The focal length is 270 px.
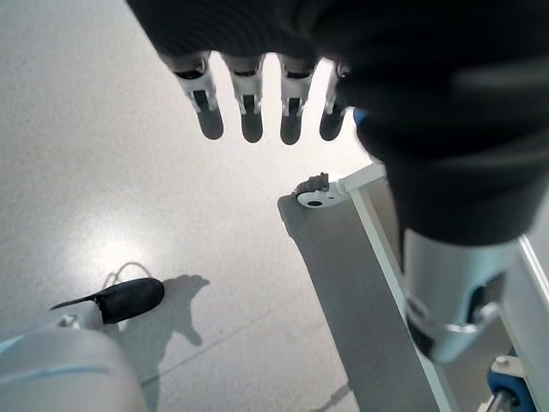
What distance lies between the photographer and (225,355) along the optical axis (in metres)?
0.580

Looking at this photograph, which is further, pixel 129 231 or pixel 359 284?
pixel 359 284

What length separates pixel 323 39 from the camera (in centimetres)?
6.7

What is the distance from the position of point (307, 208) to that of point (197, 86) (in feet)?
2.251

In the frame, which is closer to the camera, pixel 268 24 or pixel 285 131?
pixel 268 24

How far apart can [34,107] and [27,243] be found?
28.2cm

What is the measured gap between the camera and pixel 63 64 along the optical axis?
0.616m

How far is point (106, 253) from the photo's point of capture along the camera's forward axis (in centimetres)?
53.1

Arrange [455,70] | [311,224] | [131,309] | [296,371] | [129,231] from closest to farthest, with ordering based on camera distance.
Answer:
[455,70]
[131,309]
[129,231]
[296,371]
[311,224]

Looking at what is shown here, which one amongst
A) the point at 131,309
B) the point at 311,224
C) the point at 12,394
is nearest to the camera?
the point at 12,394

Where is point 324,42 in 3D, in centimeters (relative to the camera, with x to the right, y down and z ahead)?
(1.2, -3.9, 6.7)

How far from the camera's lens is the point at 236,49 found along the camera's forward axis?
8.1cm

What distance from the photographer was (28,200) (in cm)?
50.4

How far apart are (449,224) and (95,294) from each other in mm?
584

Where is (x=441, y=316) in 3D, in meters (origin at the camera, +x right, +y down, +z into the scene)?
(0.059, 0.039, 0.092)

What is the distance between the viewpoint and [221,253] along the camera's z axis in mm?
632

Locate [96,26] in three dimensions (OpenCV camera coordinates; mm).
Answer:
(-432, -436, 685)

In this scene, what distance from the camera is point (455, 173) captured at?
0.195ft

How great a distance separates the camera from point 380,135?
6.9cm

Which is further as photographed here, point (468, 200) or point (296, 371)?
point (296, 371)

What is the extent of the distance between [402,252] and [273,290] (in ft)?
2.030

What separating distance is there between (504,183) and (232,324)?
2.063 feet

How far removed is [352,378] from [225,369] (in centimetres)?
35.5
